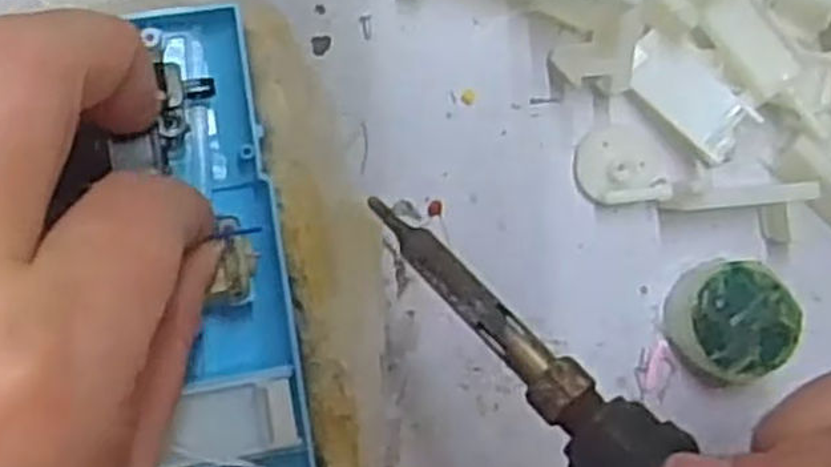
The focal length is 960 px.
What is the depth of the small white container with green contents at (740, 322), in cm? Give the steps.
Opposite edges: (661, 322), (803, 322)
True size ≈ 4.1 cm
Size in pixels = 803 − 661 = 142 px
Distance from the camera = focal length × true size / size in pixels = 960 × 4.1 / 142 = 27.7 cm
